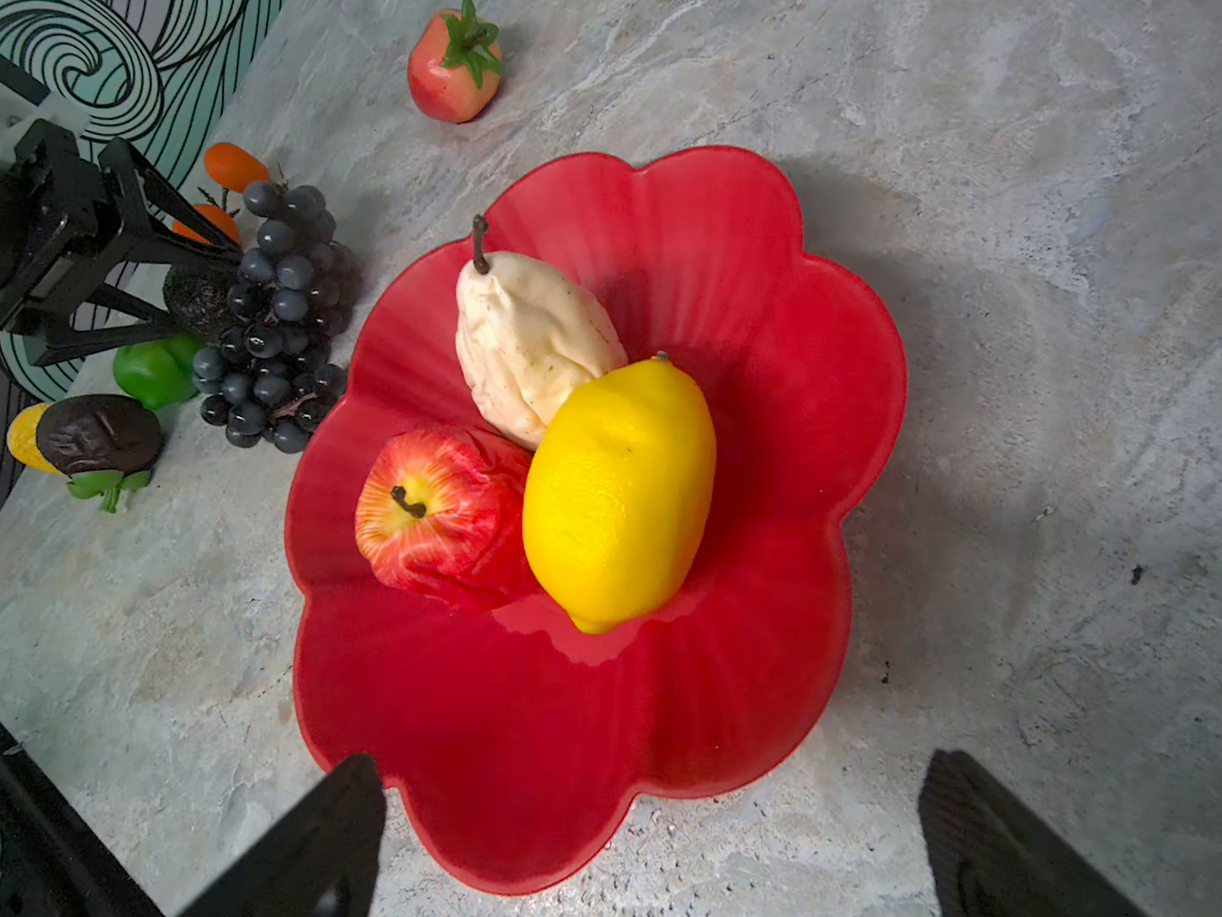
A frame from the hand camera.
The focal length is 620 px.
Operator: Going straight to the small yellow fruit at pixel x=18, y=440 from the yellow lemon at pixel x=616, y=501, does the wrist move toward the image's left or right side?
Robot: left
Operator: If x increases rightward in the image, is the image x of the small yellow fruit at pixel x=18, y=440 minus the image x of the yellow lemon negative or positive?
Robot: negative
